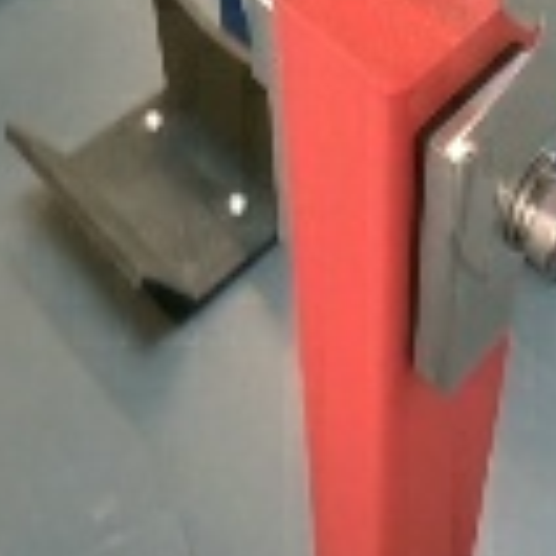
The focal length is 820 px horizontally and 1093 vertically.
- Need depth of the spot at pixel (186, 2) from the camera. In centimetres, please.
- Its depth is about 46.4 centimetres.
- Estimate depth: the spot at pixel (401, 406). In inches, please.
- That's 5.9 inches.
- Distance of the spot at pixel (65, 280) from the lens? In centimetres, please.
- I'd say 44.0 centimetres.
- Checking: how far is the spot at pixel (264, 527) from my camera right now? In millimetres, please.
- Somewhere near 350 millimetres.
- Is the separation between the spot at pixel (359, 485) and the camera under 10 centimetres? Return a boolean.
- False
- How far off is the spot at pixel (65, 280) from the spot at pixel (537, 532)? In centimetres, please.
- 25.6 centimetres
